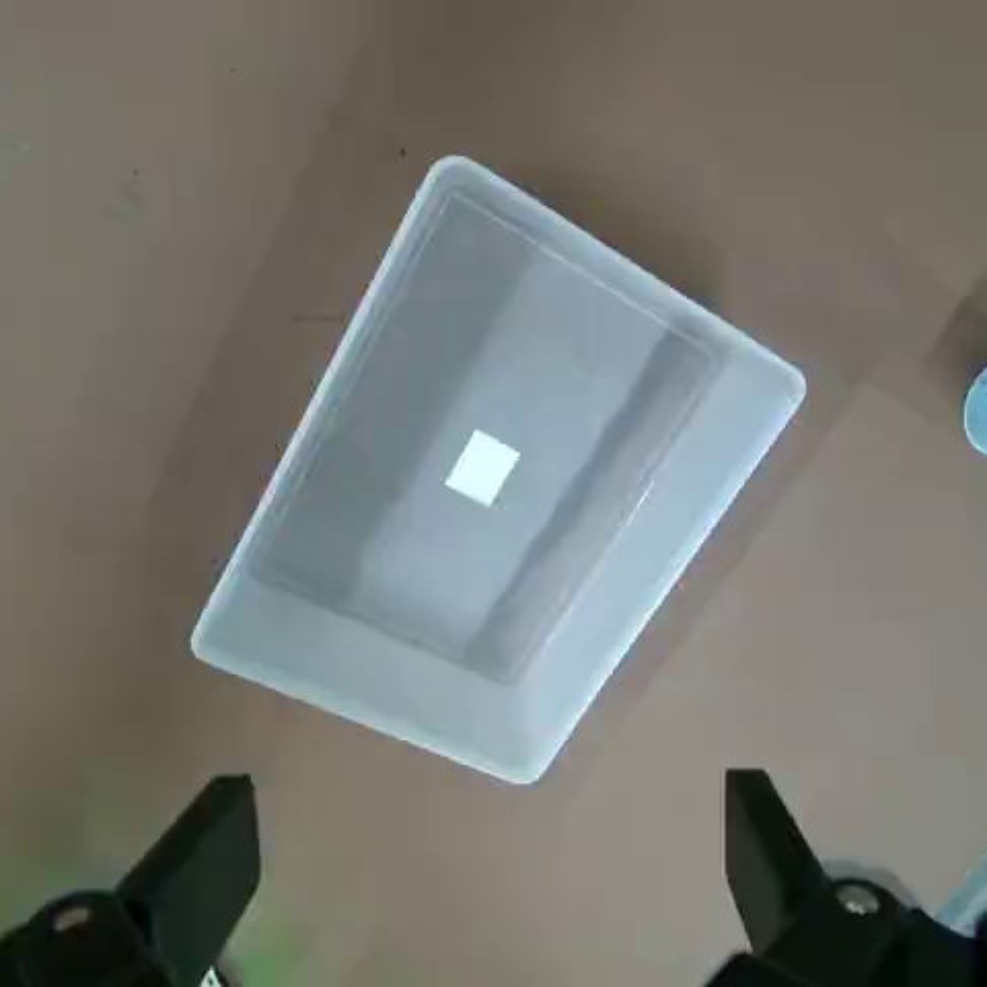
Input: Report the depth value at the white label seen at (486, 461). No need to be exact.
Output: 0.55 m
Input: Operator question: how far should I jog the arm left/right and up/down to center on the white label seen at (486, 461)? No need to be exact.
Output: 0.03 m left, 0.03 m up
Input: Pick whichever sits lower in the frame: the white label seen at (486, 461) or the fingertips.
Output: the fingertips
